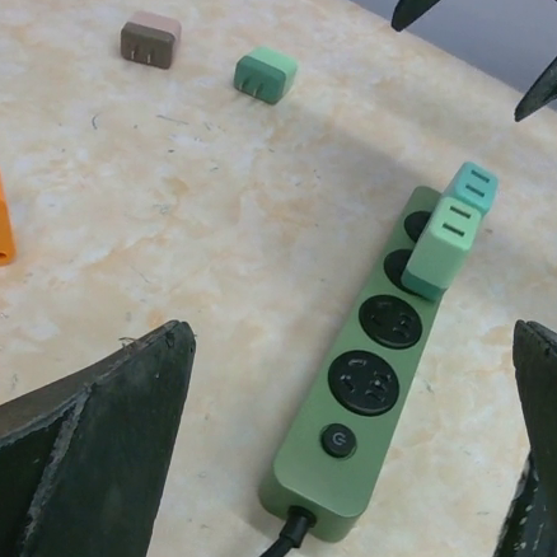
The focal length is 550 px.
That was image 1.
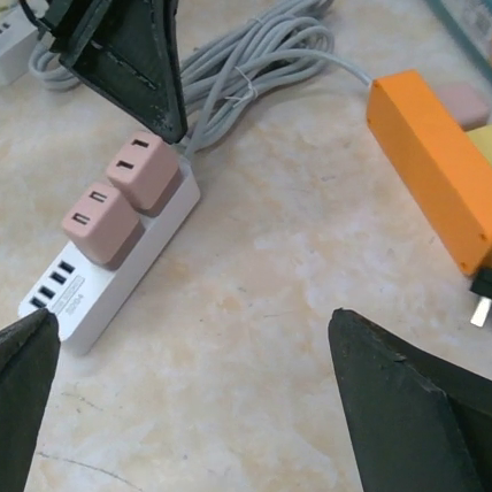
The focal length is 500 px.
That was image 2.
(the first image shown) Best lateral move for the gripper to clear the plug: left.
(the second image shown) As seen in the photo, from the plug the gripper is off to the right.
